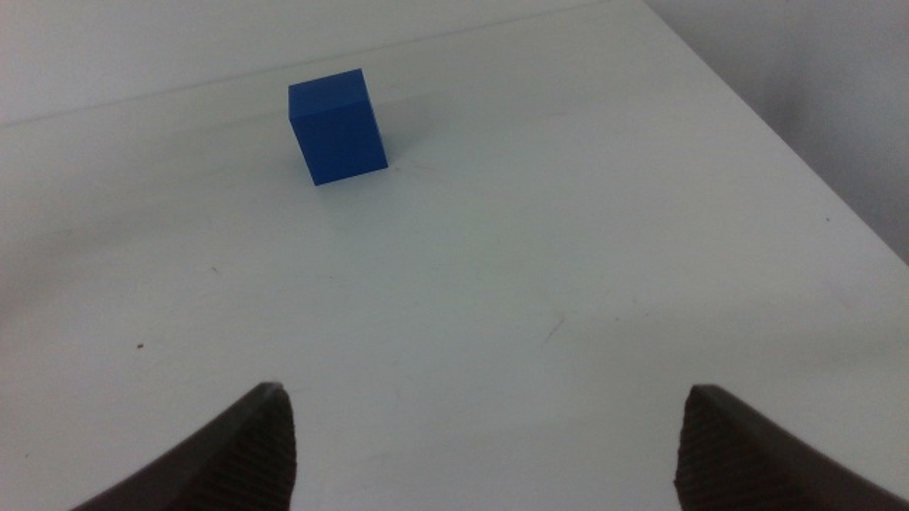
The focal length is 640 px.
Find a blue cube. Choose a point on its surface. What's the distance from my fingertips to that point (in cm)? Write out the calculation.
Where the fingertips would meet: at (484, 431), depth ~ 11.9 cm
Blue cube: at (337, 125), depth ~ 41.1 cm
Ahead = object depth - fingertip depth = 41.1 - 11.9 = 29.2 cm
Right of the fingertips ~ -7.6 cm
Down from the fingertips ~ -11.7 cm
Straight-line distance = sqrt(ahead**2 + right**2 + down**2) = sqrt(29.2**2 + (-7.6)**2 + (-11.7)**2) = 32.4 cm
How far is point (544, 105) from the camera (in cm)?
46.6
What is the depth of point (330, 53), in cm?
60.4
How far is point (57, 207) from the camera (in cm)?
47.4
